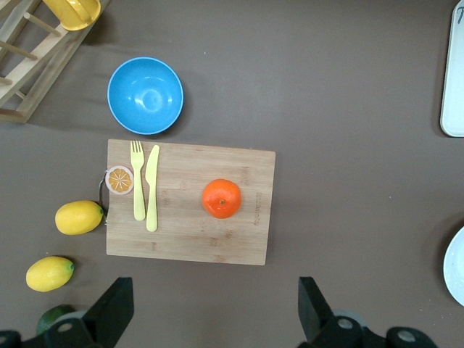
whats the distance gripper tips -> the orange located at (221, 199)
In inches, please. ~13.5in
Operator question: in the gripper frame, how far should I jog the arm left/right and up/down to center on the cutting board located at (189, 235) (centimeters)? 8.1cm left, 9.2cm down
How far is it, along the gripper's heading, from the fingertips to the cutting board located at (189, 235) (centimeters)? ~40.1cm
